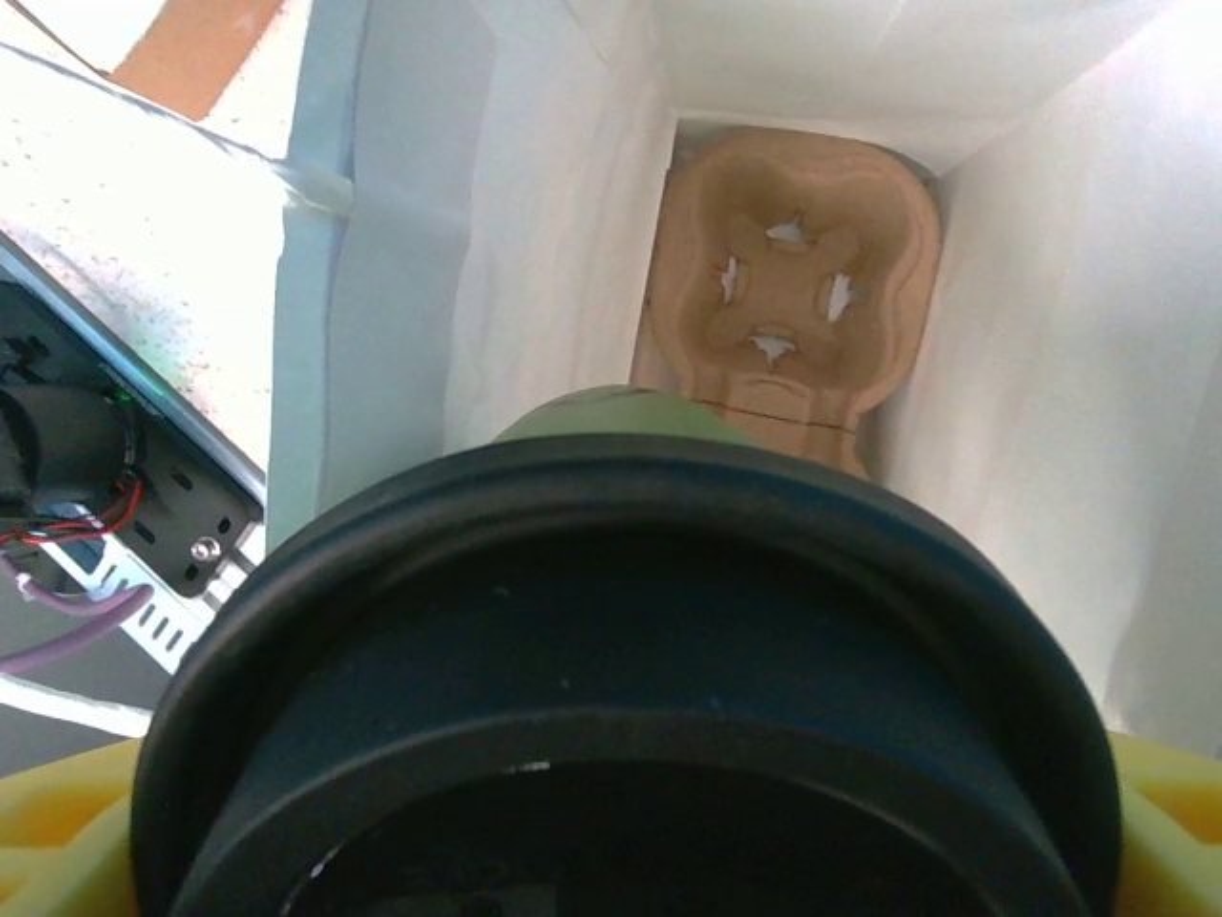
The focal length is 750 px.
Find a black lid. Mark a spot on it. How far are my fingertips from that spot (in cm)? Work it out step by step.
Where the fingertips would meet: at (624, 744), depth ≈ 9.3 cm
Black lid: at (631, 669), depth ≈ 5.3 cm
Ahead = object depth − fingertip depth = 5.3 − 9.3 = -4.0 cm
Right of the fingertips ≈ 0.0 cm
Down from the fingertips ≈ -2.0 cm
Total distance = √(ahead² + right² + down²) = √((-4.0)² + 0.0² + (-2.0)²) = 4.5 cm
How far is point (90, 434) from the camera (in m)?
0.37
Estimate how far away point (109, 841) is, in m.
0.07
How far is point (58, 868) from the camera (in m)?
0.07
